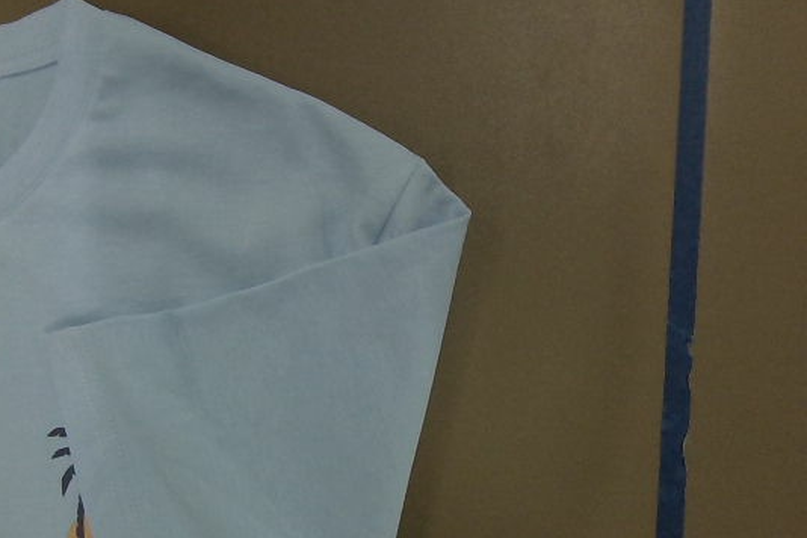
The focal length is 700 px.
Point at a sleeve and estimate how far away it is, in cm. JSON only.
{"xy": [260, 408], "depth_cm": 28.8}
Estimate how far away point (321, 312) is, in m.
0.285
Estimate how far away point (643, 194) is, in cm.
27.0
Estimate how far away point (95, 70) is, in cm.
29.7
